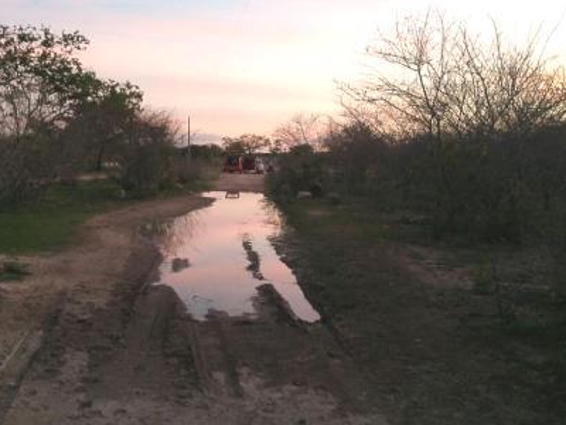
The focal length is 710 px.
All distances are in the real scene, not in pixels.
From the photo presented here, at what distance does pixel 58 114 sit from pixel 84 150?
6.07 ft

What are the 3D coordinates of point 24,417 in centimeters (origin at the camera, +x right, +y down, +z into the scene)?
(-190, 150, 515)

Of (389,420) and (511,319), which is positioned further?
(511,319)

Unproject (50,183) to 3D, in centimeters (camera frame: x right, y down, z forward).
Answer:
(-824, -103, 2467)

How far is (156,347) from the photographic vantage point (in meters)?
7.36

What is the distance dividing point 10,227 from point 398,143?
40.1ft

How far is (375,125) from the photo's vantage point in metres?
26.4

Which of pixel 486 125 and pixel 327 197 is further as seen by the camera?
pixel 327 197

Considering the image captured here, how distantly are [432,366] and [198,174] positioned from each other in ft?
120

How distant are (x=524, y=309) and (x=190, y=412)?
4855mm

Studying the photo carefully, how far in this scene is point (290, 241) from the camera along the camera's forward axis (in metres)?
16.9

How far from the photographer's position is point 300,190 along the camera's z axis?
33.3 m

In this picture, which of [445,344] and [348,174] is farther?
[348,174]

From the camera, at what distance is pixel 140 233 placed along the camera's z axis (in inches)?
719

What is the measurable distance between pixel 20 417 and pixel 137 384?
117 cm

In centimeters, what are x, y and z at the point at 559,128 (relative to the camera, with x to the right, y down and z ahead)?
(492, -150, 1277)

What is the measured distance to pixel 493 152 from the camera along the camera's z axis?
49.0 ft

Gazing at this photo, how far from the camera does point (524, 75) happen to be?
1648 centimetres

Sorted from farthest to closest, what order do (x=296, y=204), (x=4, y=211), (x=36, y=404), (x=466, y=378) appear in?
(x=296, y=204) > (x=4, y=211) > (x=466, y=378) > (x=36, y=404)

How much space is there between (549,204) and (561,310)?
4.55ft

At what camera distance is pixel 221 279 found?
11866mm

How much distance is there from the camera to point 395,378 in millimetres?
6452

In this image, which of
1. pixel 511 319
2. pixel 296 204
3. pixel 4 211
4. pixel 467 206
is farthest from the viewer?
pixel 296 204
